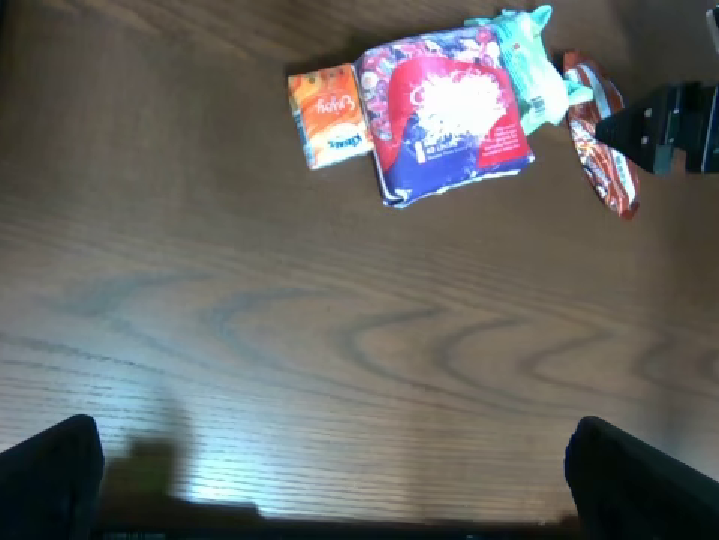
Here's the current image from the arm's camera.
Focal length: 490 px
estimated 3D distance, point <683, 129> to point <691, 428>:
35.2 cm
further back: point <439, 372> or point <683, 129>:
point <439, 372>
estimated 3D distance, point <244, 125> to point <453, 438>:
33.9 cm
